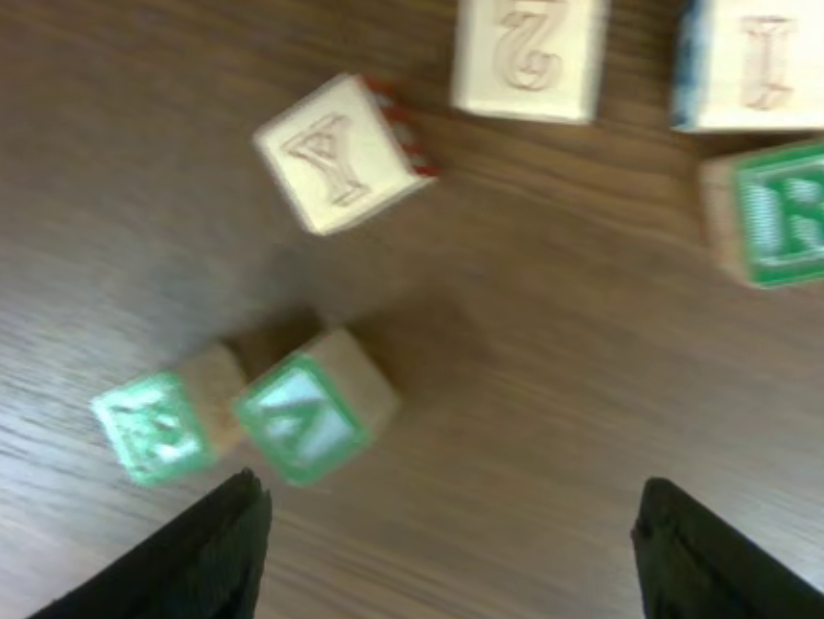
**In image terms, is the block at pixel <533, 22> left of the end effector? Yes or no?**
no

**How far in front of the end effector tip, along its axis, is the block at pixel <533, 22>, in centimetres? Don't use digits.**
eight centimetres

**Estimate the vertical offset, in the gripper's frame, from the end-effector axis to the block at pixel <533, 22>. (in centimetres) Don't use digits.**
seven centimetres up

